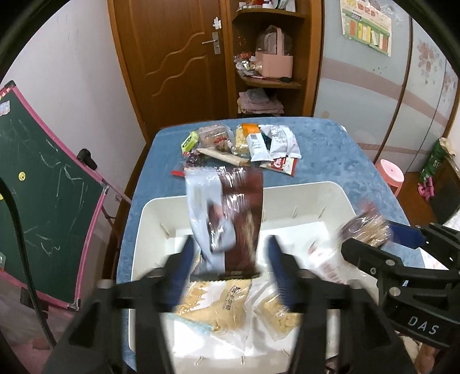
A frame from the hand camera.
Q1. Could you tell me the width of the brown-and-white chocolate bar packet at column 224, row 198?
A1. 45 millimetres

Q2. depth from camera for the brown-and-white chocolate bar packet at column 224, row 198
A2. 112 millimetres

Q3. What does the brown-and-white chocolate bar packet at column 224, row 198 measure lengthwise?
A3. 73 millimetres

